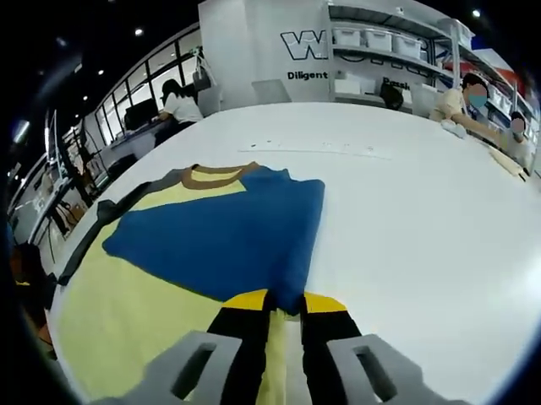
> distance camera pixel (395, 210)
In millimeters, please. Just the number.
168
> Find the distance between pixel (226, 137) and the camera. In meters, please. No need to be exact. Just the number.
0.41
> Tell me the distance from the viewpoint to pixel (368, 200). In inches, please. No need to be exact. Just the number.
7
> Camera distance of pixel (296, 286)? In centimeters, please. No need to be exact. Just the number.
11
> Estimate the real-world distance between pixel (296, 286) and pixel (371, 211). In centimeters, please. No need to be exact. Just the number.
12
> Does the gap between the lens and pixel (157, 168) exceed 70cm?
No
